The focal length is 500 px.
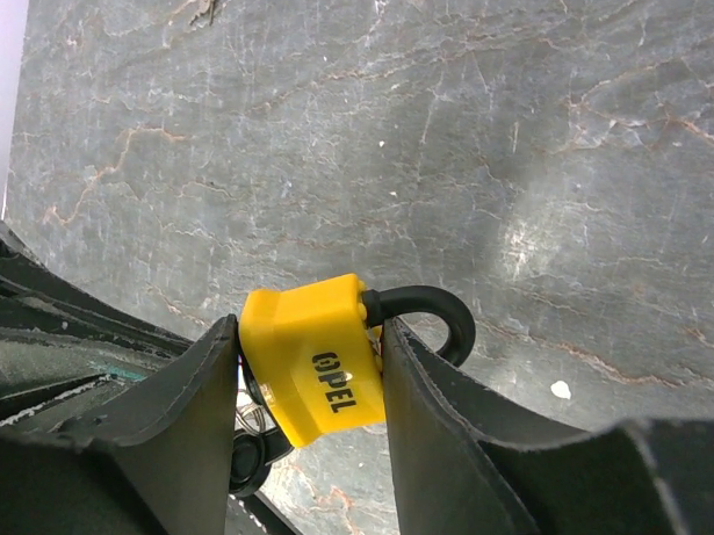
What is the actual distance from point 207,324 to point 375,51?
201mm

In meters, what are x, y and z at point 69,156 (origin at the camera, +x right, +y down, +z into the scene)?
(-0.279, -0.108, 0.462)

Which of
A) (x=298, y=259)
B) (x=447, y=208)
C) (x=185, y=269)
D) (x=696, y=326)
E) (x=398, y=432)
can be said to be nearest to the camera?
(x=398, y=432)

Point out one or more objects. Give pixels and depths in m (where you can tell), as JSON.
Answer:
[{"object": "small yellow padlock", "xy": [314, 361], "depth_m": 0.138}, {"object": "key", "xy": [253, 413]}]

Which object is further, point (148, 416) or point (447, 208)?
point (447, 208)

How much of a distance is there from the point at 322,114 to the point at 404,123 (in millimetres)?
54

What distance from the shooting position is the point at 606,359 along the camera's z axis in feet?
0.627

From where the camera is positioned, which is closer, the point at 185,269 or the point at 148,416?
the point at 148,416

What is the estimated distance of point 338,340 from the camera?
5.31 inches

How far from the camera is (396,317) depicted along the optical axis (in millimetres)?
142

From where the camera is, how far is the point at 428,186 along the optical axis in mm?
234

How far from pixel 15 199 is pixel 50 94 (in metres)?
0.141

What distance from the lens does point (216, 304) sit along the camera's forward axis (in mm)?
327

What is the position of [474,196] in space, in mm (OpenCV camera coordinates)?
(50, -30, 221)

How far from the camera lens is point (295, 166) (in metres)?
0.283

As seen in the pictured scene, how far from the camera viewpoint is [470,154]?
22.1 cm

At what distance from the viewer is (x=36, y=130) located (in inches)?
20.15

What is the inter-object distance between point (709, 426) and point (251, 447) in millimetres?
152
